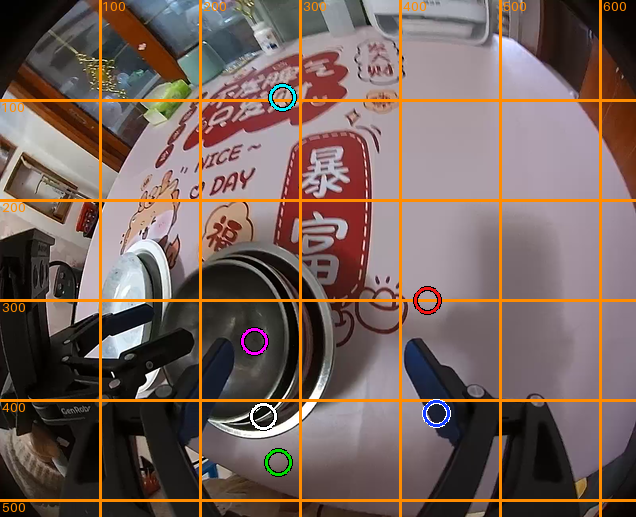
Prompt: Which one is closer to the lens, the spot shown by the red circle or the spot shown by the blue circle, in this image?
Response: spot shown by the blue circle

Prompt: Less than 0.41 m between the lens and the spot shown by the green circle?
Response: Yes

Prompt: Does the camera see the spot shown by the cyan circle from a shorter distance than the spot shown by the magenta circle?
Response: No

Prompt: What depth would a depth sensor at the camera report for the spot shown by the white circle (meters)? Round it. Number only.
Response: 0.13

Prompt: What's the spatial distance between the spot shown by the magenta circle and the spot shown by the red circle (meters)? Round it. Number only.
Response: 0.14

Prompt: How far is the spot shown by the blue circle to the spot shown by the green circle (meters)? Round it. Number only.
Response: 0.18

